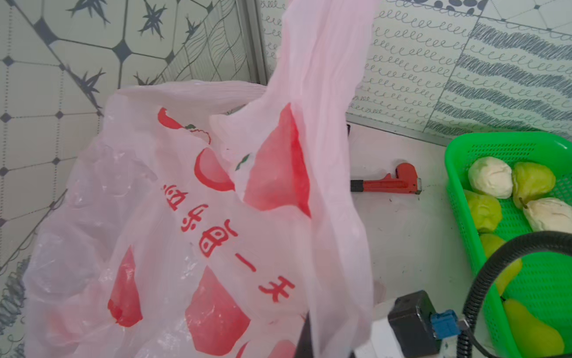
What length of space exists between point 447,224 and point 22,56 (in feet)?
1.966

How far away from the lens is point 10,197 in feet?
0.906

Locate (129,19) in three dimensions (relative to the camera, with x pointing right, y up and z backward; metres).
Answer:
(-0.165, 0.161, -0.328)

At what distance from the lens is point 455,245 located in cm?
50.6

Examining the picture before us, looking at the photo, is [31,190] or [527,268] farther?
[527,268]

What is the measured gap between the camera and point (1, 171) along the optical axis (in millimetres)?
264

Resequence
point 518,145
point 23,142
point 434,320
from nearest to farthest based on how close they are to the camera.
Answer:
point 434,320
point 23,142
point 518,145

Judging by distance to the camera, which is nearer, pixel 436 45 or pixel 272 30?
pixel 436 45

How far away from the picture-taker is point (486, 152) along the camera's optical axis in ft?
1.674

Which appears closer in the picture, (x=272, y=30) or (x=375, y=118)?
(x=272, y=30)

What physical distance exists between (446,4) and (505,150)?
28.0cm

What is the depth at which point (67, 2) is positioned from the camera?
0.267 m

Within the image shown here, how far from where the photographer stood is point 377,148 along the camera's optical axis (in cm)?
61.1

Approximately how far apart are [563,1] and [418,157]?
329mm

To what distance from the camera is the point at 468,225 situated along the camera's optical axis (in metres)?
0.425

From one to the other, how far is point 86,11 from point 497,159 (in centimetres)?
61.8

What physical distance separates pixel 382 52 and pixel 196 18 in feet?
1.058

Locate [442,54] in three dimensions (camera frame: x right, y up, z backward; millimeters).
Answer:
(278, 207, -477)

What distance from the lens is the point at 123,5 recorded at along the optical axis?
0.317 meters

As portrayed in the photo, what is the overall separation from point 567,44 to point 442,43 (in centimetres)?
18.1

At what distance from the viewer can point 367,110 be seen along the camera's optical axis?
2.137 ft

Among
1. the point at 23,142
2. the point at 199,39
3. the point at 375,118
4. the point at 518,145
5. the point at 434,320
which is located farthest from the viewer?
the point at 375,118

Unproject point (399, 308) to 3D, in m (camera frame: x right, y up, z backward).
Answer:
(0.082, -0.086, -0.208)
